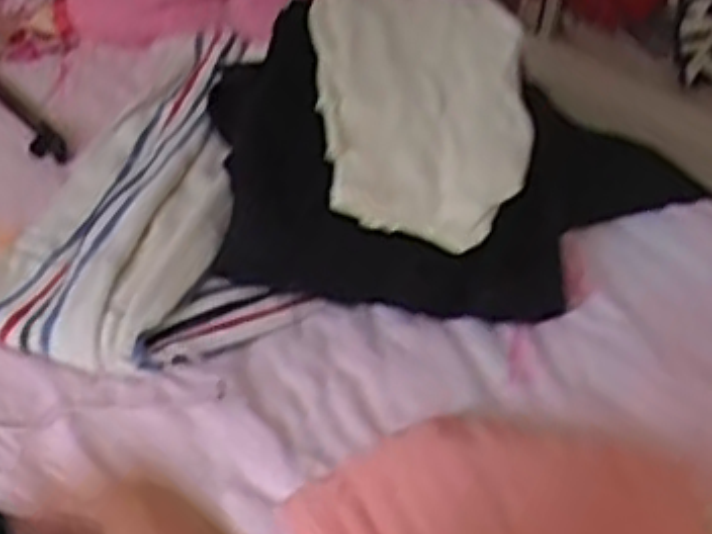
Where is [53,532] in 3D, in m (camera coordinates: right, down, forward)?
(-0.094, 0.082, 0.355)

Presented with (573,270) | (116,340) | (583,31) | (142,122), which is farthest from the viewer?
(583,31)

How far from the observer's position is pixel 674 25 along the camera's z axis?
183.5 cm

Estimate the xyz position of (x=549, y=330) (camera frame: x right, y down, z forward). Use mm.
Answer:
(178, 59, 1047)

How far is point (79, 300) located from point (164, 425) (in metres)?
0.131

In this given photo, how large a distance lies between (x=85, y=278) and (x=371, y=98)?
301mm

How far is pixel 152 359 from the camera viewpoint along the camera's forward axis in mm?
984

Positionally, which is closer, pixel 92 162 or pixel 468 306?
pixel 468 306

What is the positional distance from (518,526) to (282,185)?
0.372m

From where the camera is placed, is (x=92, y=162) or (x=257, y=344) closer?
(x=257, y=344)

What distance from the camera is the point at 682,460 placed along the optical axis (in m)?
0.971

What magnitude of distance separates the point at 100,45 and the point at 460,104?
44.8 cm

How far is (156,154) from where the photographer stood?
1.148 meters

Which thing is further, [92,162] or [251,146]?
[92,162]

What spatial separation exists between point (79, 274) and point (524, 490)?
1.414 feet

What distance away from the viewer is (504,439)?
34.92 inches

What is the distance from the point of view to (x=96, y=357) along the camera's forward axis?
3.218 feet

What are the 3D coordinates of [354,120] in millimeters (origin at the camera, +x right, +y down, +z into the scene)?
(-1, -130, 1014)

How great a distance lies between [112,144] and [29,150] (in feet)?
0.272

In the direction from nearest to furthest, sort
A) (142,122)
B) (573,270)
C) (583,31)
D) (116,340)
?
(116,340), (573,270), (142,122), (583,31)

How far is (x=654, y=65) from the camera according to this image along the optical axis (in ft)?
6.289

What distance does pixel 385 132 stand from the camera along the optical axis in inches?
40.56

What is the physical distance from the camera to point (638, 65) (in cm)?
194.2
